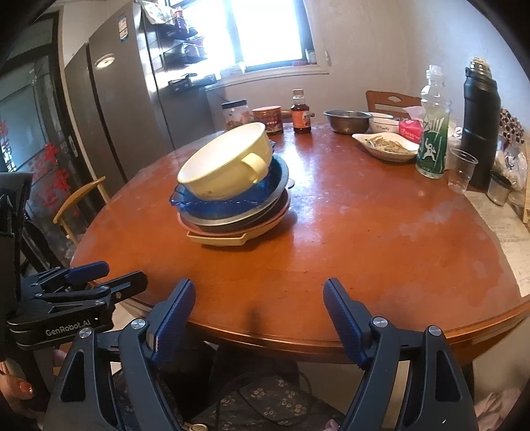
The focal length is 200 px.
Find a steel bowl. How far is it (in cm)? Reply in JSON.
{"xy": [343, 121], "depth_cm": 53.2}
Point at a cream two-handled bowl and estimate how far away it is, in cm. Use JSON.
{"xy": [234, 162], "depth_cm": 17.5}
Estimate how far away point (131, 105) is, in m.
0.84
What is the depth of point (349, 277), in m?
0.18
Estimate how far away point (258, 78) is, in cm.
121.5
